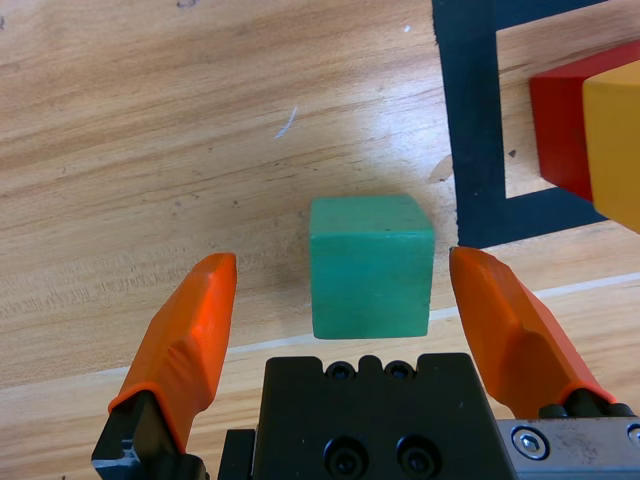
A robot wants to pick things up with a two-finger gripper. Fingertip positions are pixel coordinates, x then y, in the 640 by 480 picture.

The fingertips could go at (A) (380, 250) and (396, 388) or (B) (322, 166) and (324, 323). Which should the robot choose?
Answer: B

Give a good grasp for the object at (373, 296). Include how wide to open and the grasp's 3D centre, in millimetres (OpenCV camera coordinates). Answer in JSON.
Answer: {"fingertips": [[286, 251], [440, 250]], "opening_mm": 62, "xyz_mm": [18, 3, 158]}

